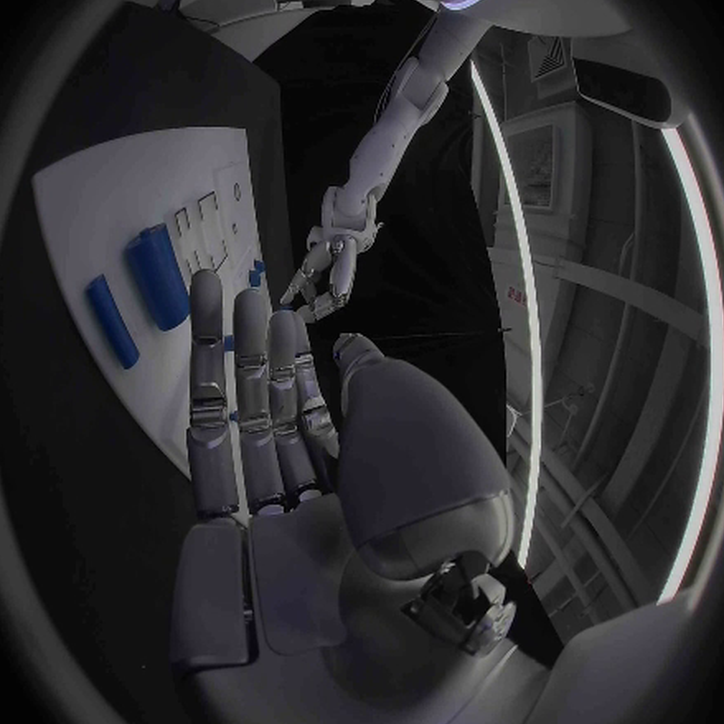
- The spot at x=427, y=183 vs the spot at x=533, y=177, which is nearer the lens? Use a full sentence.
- For the spot at x=427, y=183 versus the spot at x=533, y=177, closer to the camera is the spot at x=427, y=183.
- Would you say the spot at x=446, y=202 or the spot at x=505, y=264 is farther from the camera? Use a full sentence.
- Seen from the camera, of the spot at x=446, y=202 and the spot at x=505, y=264 the further one is the spot at x=505, y=264.
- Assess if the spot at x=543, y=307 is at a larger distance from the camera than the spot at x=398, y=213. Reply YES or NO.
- YES
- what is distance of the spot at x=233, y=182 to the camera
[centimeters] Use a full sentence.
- In this image, the depth of the spot at x=233, y=182 is roughly 24.9 centimeters.
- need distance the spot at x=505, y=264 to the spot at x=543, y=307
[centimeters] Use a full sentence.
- Measured point to point, the spot at x=505, y=264 and the spot at x=543, y=307 are 82.6 centimeters apart.
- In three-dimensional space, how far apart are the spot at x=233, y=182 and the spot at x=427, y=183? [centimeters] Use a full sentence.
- The actual distance between the spot at x=233, y=182 and the spot at x=427, y=183 is close to 91.5 centimeters.
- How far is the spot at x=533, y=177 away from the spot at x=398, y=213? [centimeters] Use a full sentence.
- From the spot at x=533, y=177 to the spot at x=398, y=213 it is 249.0 centimeters.
